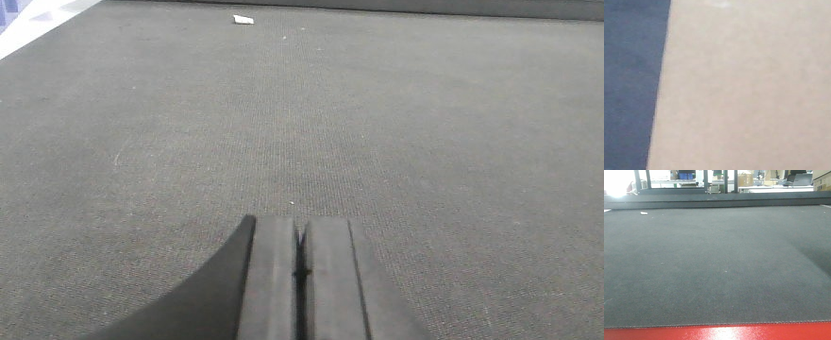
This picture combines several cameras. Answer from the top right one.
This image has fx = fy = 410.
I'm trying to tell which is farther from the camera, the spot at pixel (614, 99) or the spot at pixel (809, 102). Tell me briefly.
The spot at pixel (614, 99).
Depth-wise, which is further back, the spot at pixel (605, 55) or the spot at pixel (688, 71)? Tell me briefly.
It would be the spot at pixel (605, 55).
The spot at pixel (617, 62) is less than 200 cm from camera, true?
yep
